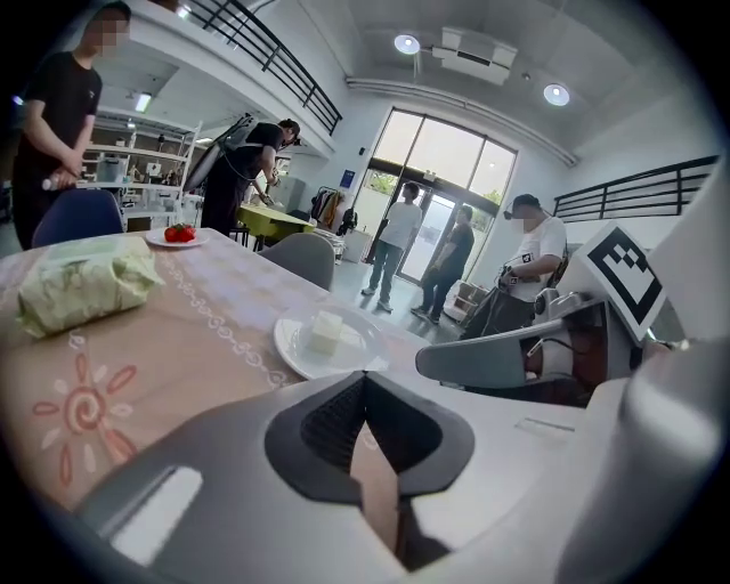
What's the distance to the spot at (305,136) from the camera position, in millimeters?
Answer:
Approximately 2814mm.
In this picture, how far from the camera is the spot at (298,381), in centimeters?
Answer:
About 14.5cm from the camera.
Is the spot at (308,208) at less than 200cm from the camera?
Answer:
no
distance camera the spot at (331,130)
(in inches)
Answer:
It's roughly 138.2in from the lens.
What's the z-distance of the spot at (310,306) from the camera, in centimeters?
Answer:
It's about 26.9cm away.
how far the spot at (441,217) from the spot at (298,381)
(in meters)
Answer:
About 4.300m.
